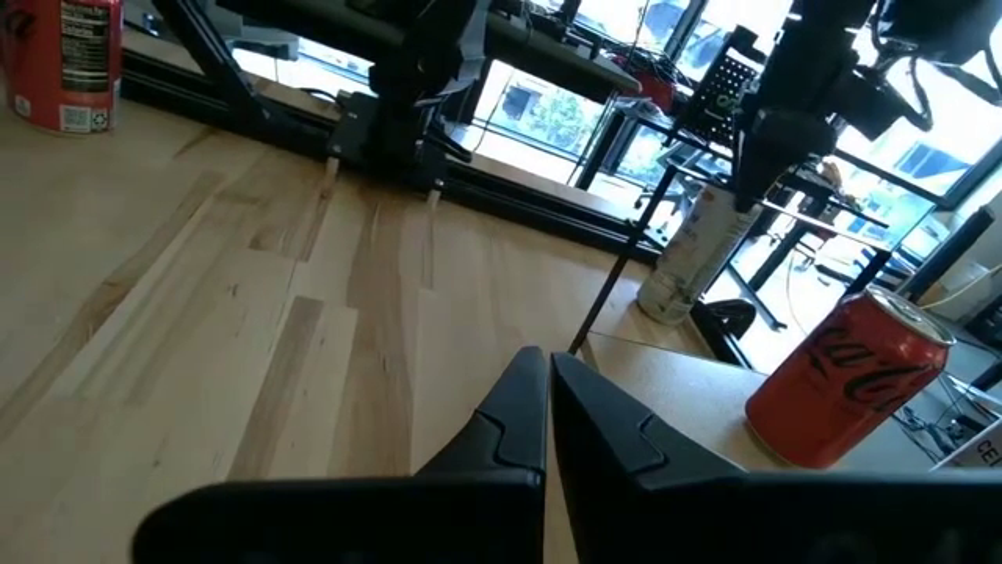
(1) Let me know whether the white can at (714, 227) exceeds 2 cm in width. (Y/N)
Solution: Y
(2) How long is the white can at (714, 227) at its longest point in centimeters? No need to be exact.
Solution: 15 cm
